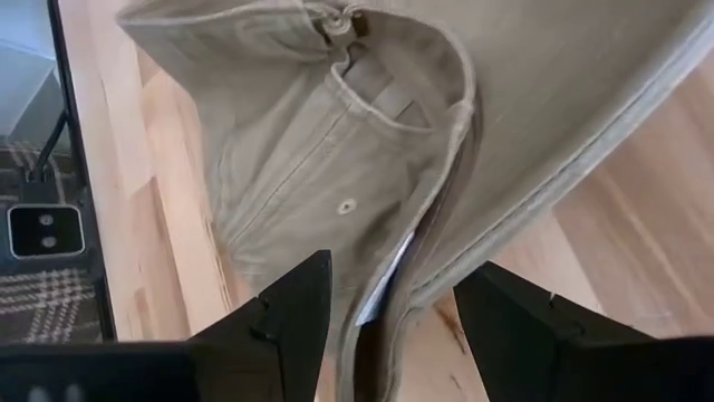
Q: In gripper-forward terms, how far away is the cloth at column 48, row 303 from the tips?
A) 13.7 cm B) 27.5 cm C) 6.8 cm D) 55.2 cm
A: A
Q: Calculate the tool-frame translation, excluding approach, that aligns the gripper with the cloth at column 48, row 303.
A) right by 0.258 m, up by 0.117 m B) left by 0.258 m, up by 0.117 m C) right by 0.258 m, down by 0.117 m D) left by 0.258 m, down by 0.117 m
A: D
